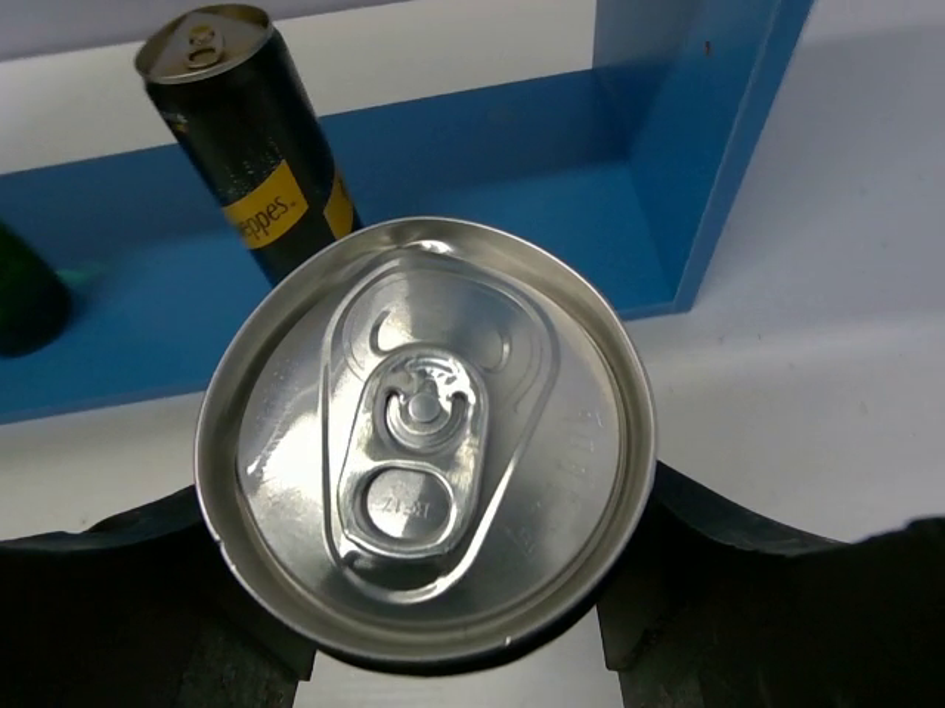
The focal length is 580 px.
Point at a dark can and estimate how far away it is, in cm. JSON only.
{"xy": [217, 70], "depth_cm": 20.8}
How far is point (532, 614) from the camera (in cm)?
7.6
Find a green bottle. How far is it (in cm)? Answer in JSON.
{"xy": [34, 295], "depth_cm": 32.5}
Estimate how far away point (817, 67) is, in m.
0.401
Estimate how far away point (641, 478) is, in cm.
8.2
